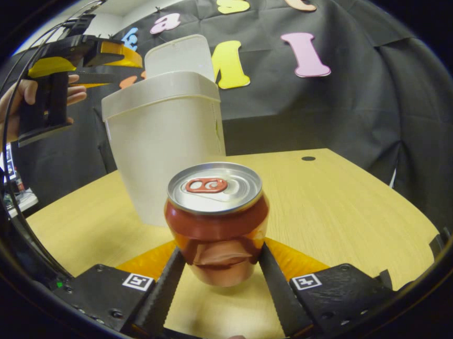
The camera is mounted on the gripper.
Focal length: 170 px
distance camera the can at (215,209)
The camera is 2.9in from the can at (215,209).
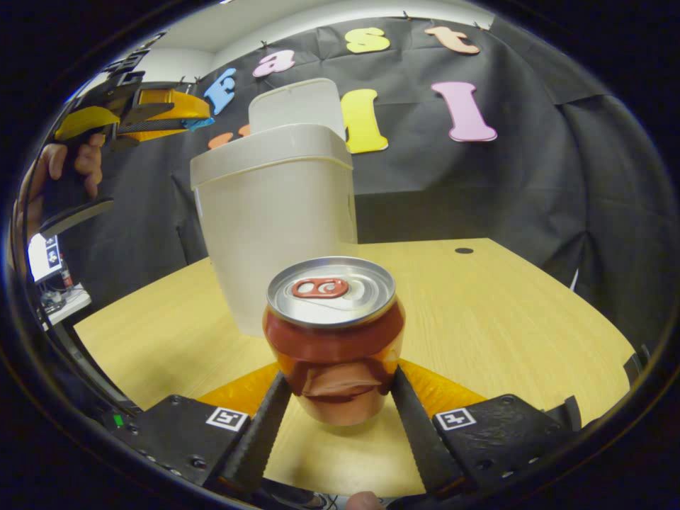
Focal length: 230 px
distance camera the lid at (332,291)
The camera is 3.5in from the lid at (332,291).
